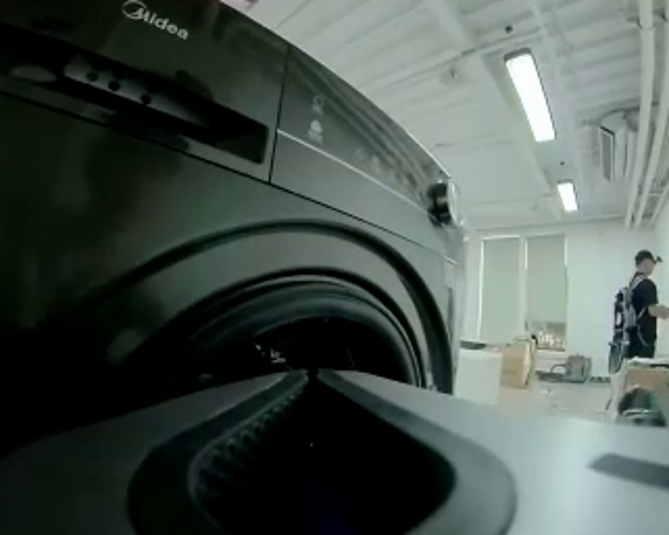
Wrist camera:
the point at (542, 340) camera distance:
4.8 m
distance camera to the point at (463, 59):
1.8 m
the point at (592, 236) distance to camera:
4.5 m
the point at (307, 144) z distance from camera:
0.2 m
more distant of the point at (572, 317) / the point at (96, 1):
the point at (572, 317)
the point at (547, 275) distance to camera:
4.9 m
